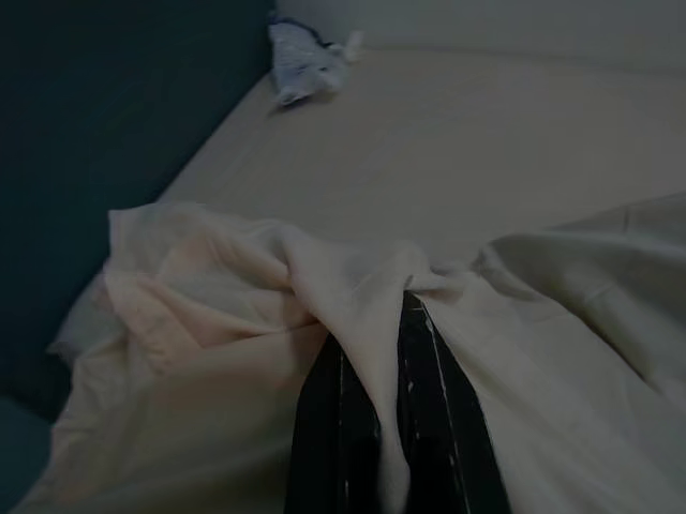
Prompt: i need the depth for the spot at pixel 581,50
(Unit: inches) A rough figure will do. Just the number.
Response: 35

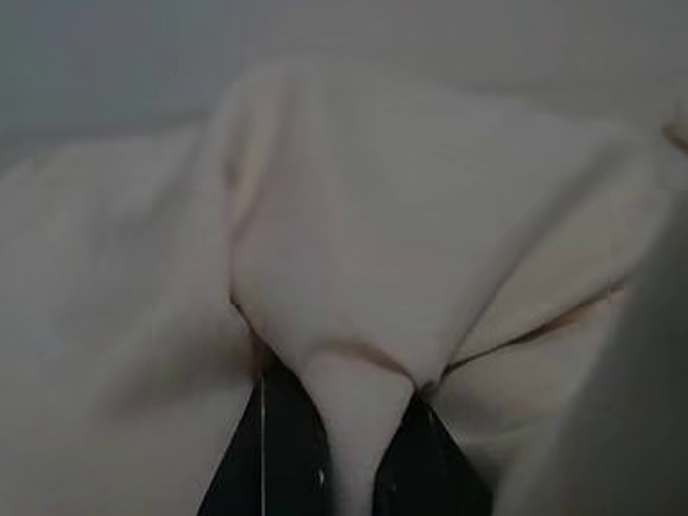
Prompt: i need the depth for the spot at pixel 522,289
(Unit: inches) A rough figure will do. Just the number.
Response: 4

